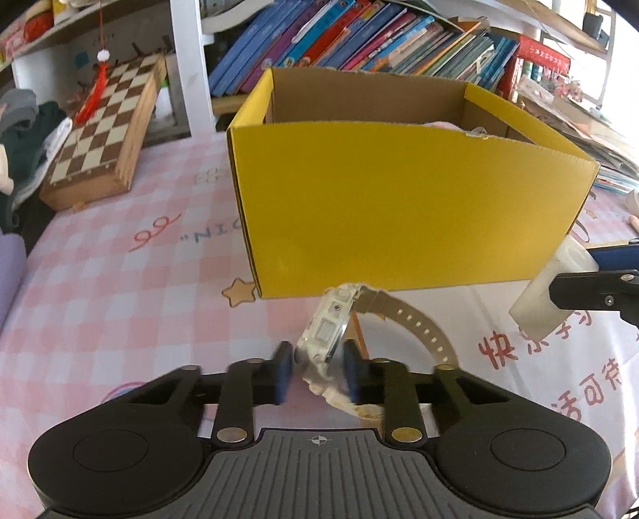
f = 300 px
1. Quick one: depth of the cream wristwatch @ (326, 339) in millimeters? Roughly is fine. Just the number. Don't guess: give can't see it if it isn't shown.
126
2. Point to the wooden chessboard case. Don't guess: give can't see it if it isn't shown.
(106, 132)
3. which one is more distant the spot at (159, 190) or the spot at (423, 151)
spot at (159, 190)
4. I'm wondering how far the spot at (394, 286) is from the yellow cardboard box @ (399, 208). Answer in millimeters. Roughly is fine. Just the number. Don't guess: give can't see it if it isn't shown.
66
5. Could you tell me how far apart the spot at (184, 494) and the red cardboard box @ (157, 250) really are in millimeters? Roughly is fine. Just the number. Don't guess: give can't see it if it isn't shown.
can't see it
